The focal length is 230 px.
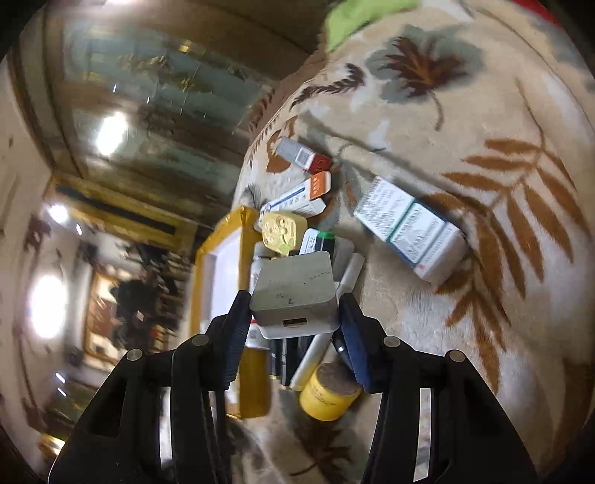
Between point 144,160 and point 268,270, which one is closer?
point 268,270

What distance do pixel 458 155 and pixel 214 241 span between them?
0.46 meters

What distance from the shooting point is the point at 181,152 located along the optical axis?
4.790ft

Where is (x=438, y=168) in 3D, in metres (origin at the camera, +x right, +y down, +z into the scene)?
(0.108, -0.057, 0.143)

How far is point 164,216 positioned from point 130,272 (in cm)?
145.2

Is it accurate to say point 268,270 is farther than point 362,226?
No

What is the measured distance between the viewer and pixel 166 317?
10.773 ft

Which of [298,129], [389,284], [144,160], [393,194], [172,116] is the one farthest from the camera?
[144,160]

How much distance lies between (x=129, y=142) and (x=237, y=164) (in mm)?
922

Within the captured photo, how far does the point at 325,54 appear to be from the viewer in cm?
32.9

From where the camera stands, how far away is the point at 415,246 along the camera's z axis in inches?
4.72

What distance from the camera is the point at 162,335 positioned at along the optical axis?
343.6cm

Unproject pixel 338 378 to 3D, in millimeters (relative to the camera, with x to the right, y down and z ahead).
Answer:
(33, 102, 151)

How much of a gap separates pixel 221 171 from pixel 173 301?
2737 mm

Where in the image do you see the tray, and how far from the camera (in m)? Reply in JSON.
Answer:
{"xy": [223, 238], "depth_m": 0.461}

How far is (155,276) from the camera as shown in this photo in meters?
3.38

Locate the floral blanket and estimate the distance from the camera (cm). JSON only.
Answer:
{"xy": [483, 186], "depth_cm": 10.7}

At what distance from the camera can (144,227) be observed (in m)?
2.53

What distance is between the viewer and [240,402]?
219 millimetres
